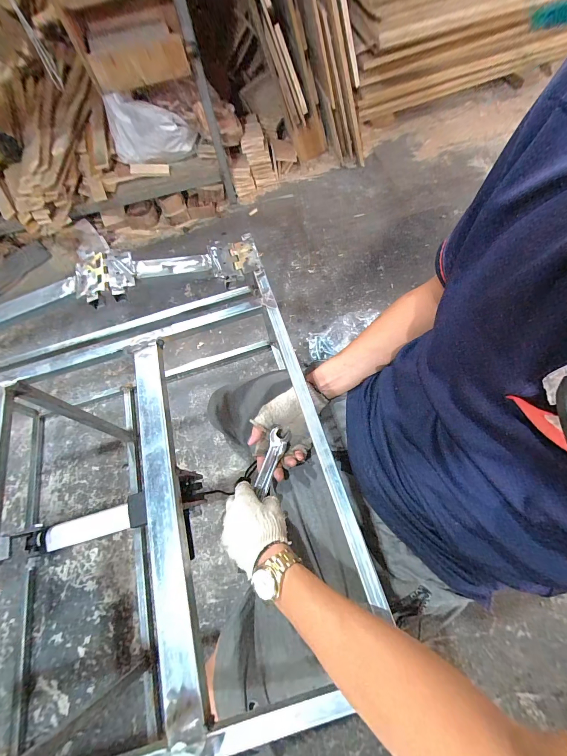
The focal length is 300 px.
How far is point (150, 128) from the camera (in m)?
1.011
